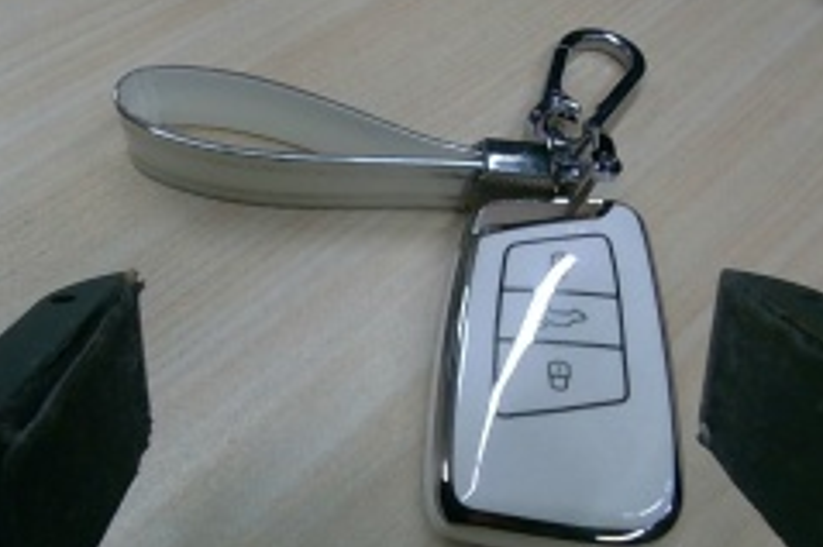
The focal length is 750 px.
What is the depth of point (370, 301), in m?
0.145
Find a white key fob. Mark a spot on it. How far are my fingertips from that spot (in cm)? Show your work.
Where the fingertips would meet: pixel (432, 307), depth ≈ 11.4 cm
White key fob: pixel (552, 431), depth ≈ 11.7 cm
Ahead = object depth - fingertip depth = 11.7 - 11.4 = 0.3 cm
Right of the fingertips ≈ 1.9 cm
Down from the fingertips ≈ 2.0 cm
Straight-line distance = sqrt(ahead^2 + right^2 + down^2) = sqrt(0.3^2 + 1.9^2 + 2.0^2) = 2.8 cm
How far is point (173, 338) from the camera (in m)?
0.138
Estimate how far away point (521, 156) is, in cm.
14.7
